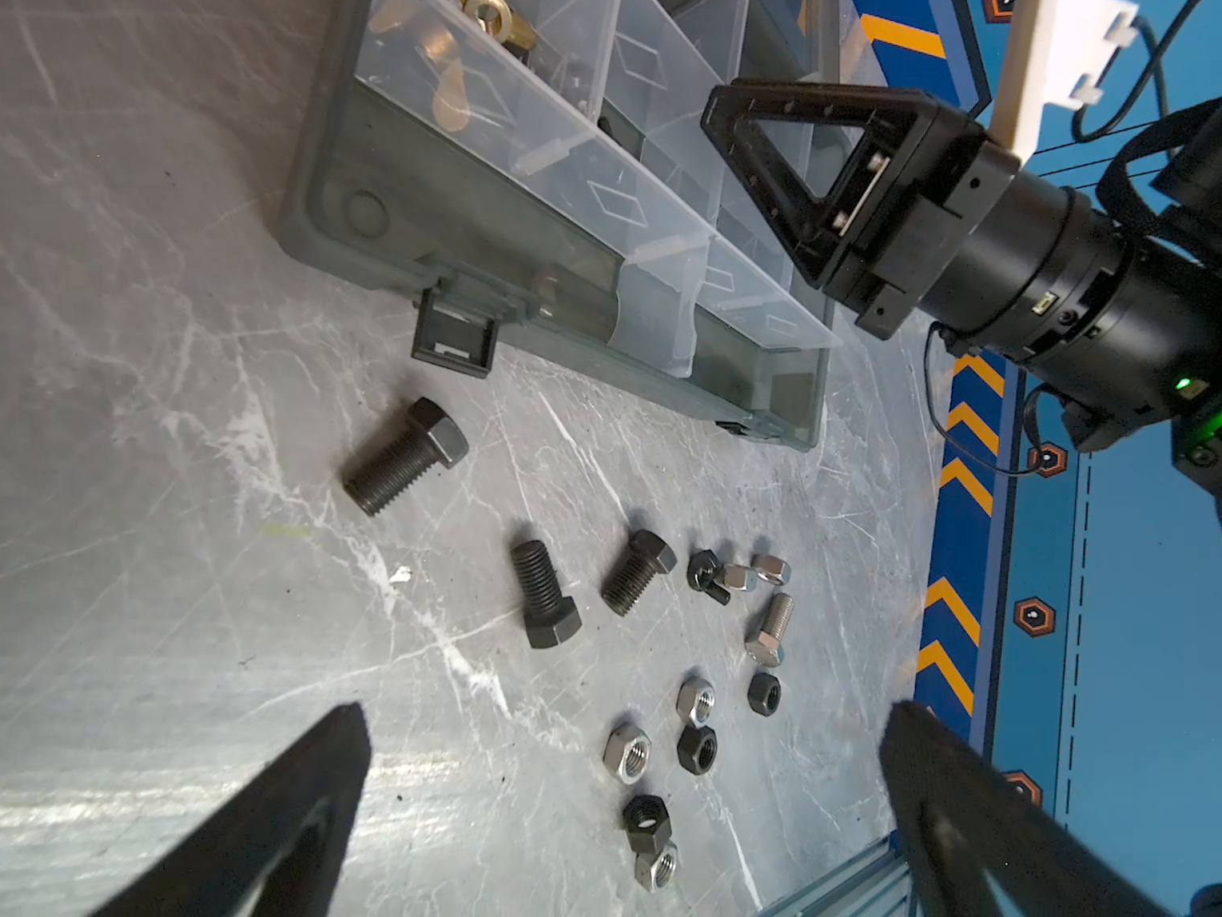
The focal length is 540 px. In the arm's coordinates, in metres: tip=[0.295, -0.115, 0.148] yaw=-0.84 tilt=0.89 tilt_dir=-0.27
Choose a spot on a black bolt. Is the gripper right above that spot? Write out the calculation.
Black bolt: pixel (554, 622)
Spot straight below the gripper: (338, 574)
Gap right in the picture ≈ 0.077 m
Gap up in the picture ≈ -0.031 m
Picture right, in the arm's axes = (cos(yaw), sin(yaw)) = (cos(-0.84), sin(-0.84)) = (0.667, -0.745)
Picture up, in the arm's axes = (-sin(yaw), cos(yaw)) = (0.745, 0.667)
Move = gap right × picture right + gap up × picture up = 0.077 × (0.667, -0.745) + (-0.031) × (0.745, 0.667) = (0.028, -0.078) m
New position = tip + move = (0.295, -0.115) + (0.028, -0.078) = (0.323, -0.193) m
Length of the move = √(0.028² + (-0.078)²) = 0.083 m
Lined up (within 0.02 m)? 0.083 ≥ 0.02, so no
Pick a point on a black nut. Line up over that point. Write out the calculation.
Black nut: pixel (644, 815)
Spot straight below the gripper: (338, 574)
Gap right in the picture ≈ 0.152 m
Gap up in the picture ≈ -0.157 m
Picture right, in the arm's axes = (cos(yaw), sin(yaw)) = (cos(-0.84), sin(-0.84)) = (0.667, -0.745)
Picture up, in the arm's axes = (-sin(yaw), cos(yaw)) = (0.745, 0.667)
Move = gap right × picture right + gap up × picture up = 0.152 × (0.667, -0.745) + (-0.157) × (0.745, 0.667) = (-0.016, -0.218) m
New position = tip + move = (0.295, -0.115) + (-0.016, -0.218) = (0.279, -0.333) m
Length of the move = √((-0.016)² + (-0.218)²) = 0.219 m
Lined up before moving (within 0.02 m)? 0.219 ≥ 0.02, so no
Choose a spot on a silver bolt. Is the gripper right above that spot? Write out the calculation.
Silver bolt: pixel (767, 651)
Spot straight below the gripper: (338, 574)
Gap right in the picture ≈ 0.270 m
Gap up in the picture ≈ -0.105 m
Picture right, in the arm's axes = (cos(yaw), sin(yaw)) = (cos(-0.84), sin(-0.84)) = (0.667, -0.745)
Picture up, in the arm's axes = (-sin(yaw), cos(yaw)) = (0.745, 0.667)
Move = gap right × picture right + gap up × picture up = 0.270 × (0.667, -0.745) + (-0.105) × (0.745, 0.667) = (0.102, -0.271) m
New position = tip + move = (0.295, -0.115) + (0.102, -0.271) = (0.397, -0.386) m
Length of the move = √(0.102² + (-0.271)²) = 0.290 m
Lined up (within 0.02 m)? 0.290 ≥ 0.02, so no
